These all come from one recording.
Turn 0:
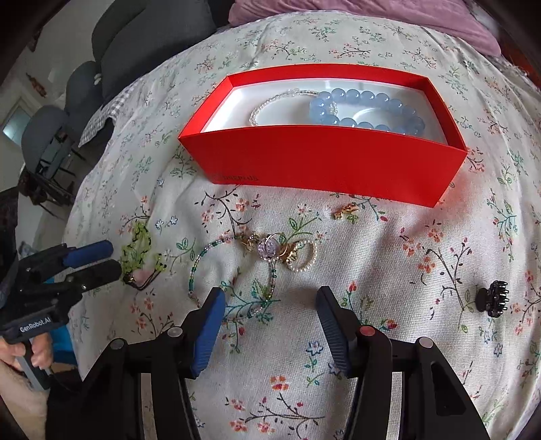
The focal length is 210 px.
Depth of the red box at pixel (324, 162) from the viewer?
As far as I can tell, the red box at pixel (324, 162) is 11.3 cm from the camera.
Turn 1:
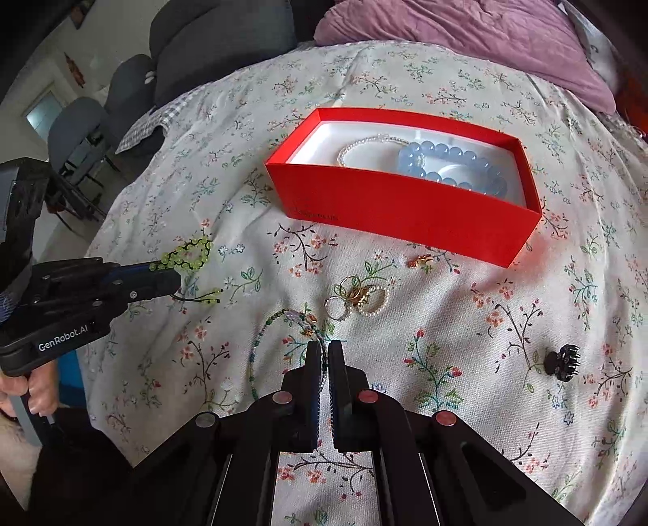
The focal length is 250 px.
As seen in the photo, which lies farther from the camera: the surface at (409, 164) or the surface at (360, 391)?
Looking at the surface at (409, 164) and the surface at (360, 391), the one further back is the surface at (409, 164).
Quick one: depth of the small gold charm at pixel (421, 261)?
The camera is separated from the small gold charm at pixel (421, 261) by 15.7 cm.
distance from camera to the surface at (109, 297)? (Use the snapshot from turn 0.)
The distance between the lens and the surface at (109, 297) is 15.9 cm.
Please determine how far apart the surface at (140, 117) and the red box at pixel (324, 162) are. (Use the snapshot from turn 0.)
Measured point to point, the surface at (140, 117) and the red box at pixel (324, 162) are 47.5 cm apart.
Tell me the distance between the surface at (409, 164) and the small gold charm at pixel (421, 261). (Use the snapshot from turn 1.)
The estimated distance from the small gold charm at pixel (421, 261) to the surface at (409, 164) is 6.6 cm.
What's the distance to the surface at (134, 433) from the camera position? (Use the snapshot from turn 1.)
Looking through the camera, the surface at (134, 433) is about 13.8 cm away.
